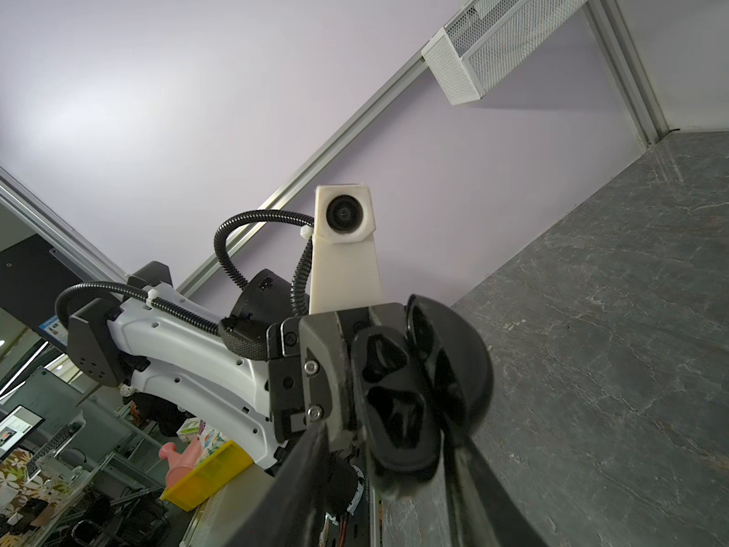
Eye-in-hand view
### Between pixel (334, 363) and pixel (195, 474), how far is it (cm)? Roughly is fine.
about 87 centimetres

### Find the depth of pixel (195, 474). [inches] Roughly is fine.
about 31 inches

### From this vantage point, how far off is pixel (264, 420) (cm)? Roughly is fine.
about 39 centimetres

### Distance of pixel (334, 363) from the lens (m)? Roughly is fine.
about 0.13 metres

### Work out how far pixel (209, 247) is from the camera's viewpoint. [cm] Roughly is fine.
about 67 centimetres

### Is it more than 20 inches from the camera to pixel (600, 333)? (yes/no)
no

